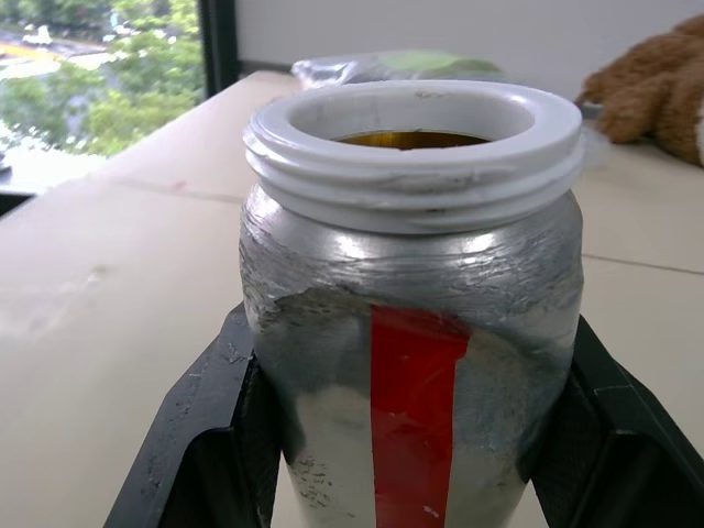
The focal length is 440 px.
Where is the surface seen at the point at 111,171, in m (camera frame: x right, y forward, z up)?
(-0.172, 0.309, 0.067)

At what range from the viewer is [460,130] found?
7.0cm

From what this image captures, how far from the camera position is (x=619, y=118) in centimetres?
42.5

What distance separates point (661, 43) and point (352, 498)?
0.563 m

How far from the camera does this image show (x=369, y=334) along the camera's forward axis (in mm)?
55

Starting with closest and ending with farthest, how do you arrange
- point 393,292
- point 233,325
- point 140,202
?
point 393,292
point 233,325
point 140,202

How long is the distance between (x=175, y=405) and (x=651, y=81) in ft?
1.682

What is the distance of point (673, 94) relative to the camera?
1.281ft

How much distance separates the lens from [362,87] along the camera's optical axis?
71 mm

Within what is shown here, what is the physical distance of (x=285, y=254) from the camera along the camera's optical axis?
0.185 feet

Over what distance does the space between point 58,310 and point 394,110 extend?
19.1cm

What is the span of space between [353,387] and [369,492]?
2.1 cm

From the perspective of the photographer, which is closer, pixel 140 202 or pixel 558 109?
pixel 558 109

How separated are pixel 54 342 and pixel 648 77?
0.546 meters

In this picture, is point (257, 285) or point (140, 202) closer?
point (257, 285)

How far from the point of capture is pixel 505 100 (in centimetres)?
6.6

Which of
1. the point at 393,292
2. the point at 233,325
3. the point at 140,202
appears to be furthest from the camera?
the point at 140,202

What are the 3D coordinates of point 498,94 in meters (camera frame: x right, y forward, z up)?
(0.023, 0.067, 0.026)

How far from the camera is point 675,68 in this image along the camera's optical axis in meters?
0.419

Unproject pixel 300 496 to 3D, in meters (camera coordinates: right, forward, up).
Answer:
(-0.009, 0.078, -0.042)

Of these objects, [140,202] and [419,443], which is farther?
[140,202]

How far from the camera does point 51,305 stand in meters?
0.197
